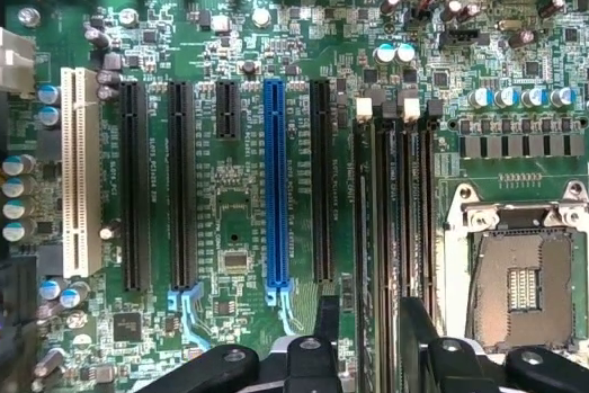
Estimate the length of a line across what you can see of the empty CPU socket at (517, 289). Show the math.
Physical size ~ 4.8 cm
Opposite edges: (474, 290), (570, 289)
Apparent size = sqrt((570 - 474)**2 + (290 - 289)**2) = 96 px
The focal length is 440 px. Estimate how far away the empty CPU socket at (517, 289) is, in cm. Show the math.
Depth = focal length * physical size / apparent size = 440 * 4.8 / 96 = 22.0 cm
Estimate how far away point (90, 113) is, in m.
0.184
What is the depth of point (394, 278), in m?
0.203
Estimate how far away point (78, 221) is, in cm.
18.1
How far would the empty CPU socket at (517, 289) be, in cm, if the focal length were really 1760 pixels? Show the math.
Depth = focal length * physical size / apparent size = 1760 * 4.8 / 96 = 88.0 cm
